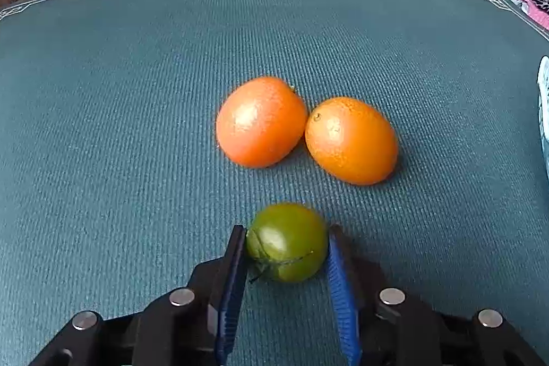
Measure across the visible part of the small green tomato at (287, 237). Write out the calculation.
Real size: about 2.8 cm
Edges: (287, 203), (287, 282)
Size in the image = 282 - 203 = 79 px
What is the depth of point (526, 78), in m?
0.23
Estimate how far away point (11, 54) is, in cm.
20.1
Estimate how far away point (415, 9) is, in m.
0.29
